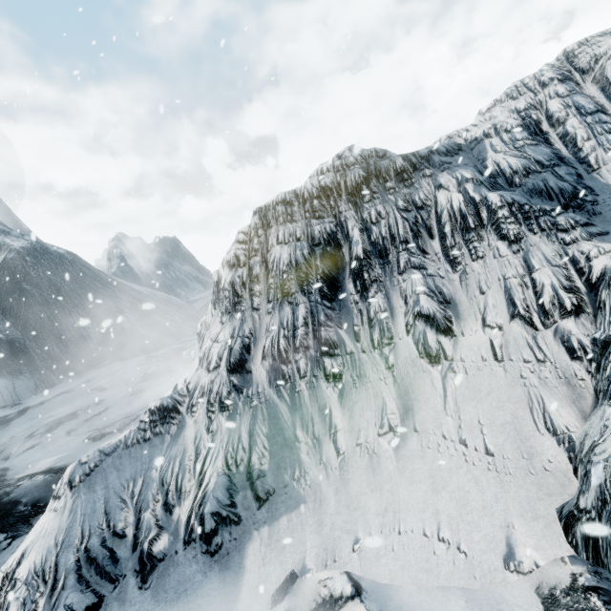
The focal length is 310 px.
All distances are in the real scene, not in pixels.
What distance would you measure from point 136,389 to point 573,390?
13.9 m

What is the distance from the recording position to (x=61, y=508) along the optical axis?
430 cm

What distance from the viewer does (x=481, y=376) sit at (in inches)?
161

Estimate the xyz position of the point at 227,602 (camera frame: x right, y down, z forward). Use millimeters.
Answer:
(-818, 3128, 3213)

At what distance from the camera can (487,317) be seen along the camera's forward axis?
175 inches

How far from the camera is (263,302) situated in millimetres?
6180

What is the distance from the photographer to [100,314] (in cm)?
2283

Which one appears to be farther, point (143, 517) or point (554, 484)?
point (143, 517)

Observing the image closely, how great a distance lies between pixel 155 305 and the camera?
2805cm

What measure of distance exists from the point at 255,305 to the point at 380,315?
8.14 feet

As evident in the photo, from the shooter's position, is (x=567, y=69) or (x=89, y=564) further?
(x=567, y=69)

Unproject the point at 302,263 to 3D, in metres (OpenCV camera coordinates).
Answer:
(-0.07, -0.83, 5.99)

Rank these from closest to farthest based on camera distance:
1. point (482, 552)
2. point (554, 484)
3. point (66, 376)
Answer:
1. point (482, 552)
2. point (554, 484)
3. point (66, 376)

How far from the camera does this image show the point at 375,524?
11.1ft

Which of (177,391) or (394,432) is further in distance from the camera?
(177,391)

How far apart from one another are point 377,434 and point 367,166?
5.50 metres

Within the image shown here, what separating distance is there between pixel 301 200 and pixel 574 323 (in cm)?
522

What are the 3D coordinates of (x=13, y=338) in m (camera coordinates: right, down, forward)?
(-18.35, 2.07, 19.22)

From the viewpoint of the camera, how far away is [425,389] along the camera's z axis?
4367mm

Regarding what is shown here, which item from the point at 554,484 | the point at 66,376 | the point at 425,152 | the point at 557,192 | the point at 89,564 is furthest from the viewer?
the point at 66,376

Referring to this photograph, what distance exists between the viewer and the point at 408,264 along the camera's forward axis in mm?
5441

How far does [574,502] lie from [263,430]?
143 inches

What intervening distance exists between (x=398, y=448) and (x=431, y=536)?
3.29ft
